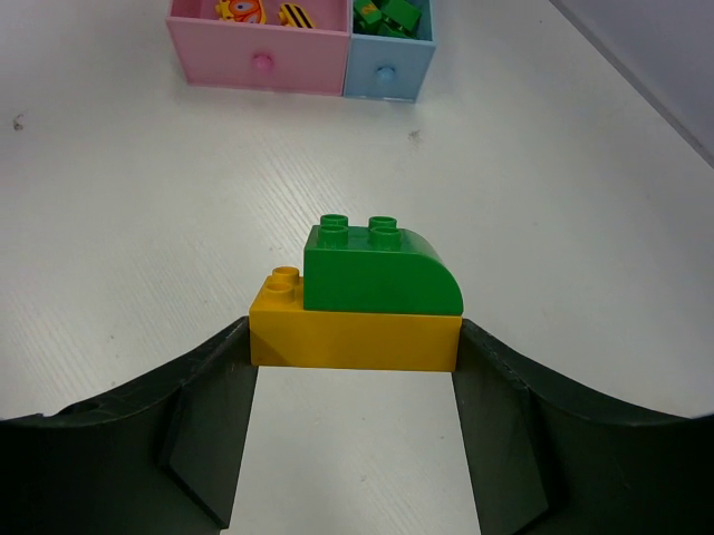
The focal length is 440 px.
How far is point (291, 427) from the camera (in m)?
0.328
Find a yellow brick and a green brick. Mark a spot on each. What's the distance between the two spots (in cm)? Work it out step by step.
Yellow brick: at (291, 334), depth ≈ 13.1 cm
Green brick: at (375, 268), depth ≈ 12.6 cm
Offset in the image plane ≈ 3.2 cm
Depth offset = 13.1 - 12.6 = 0.5 cm
Distance = sqrt(offset in the image plane^2 + depth offset^2) = sqrt(3.2^2 + 0.5^2) = 3.2 cm
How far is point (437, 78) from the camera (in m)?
0.451
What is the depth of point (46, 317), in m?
0.332
